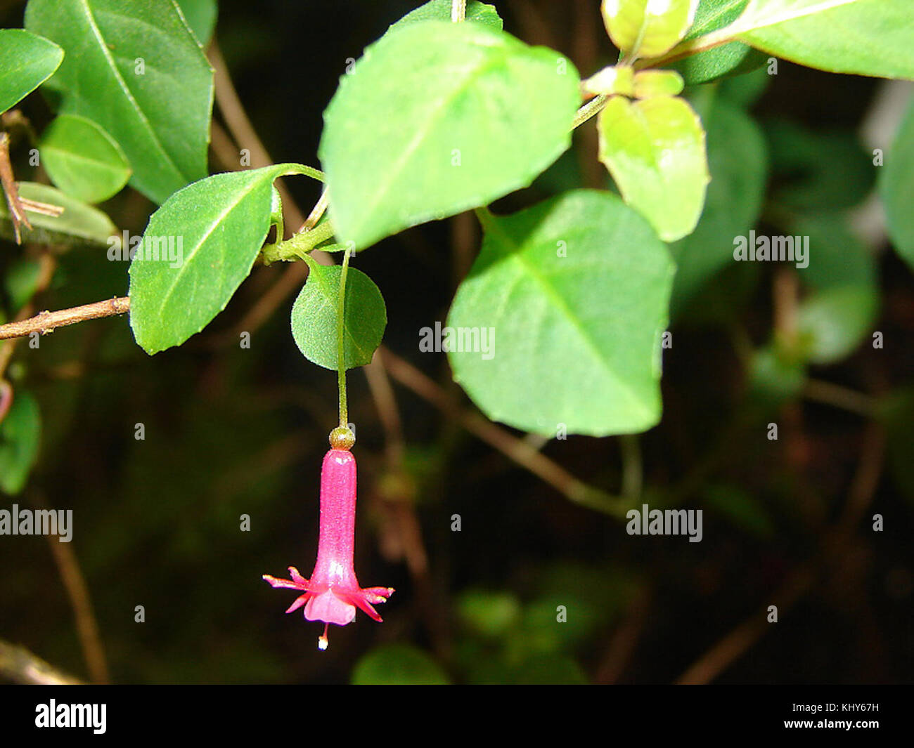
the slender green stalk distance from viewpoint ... 0.133 m
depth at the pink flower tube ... 0.151 m
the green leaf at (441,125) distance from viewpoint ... 0.112 m
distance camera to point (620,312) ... 0.116 m
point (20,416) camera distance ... 0.192 m
